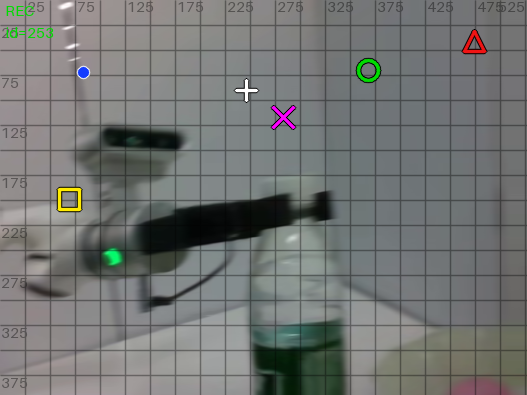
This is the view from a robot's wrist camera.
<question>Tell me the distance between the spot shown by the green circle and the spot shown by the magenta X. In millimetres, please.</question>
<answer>186</answer>
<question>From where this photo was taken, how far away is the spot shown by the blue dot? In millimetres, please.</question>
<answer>735</answer>
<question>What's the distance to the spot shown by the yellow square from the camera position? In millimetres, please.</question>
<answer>746</answer>
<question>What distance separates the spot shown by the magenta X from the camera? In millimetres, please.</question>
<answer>874</answer>
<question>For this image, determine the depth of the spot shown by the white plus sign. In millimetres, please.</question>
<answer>841</answer>
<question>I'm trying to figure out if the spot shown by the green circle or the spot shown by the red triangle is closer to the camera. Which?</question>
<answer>spot shown by the red triangle</answer>
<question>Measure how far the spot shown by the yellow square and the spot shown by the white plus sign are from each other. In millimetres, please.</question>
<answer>330</answer>
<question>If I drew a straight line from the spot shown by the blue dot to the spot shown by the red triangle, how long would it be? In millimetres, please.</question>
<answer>528</answer>
